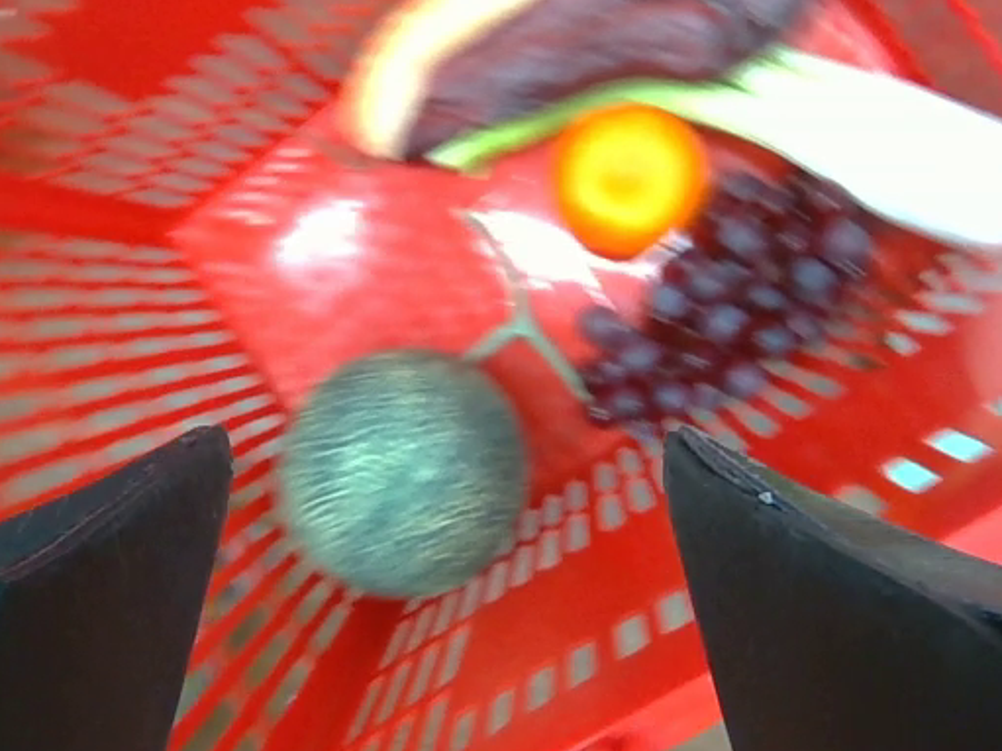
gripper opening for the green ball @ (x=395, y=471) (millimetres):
112
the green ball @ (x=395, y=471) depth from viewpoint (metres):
0.324
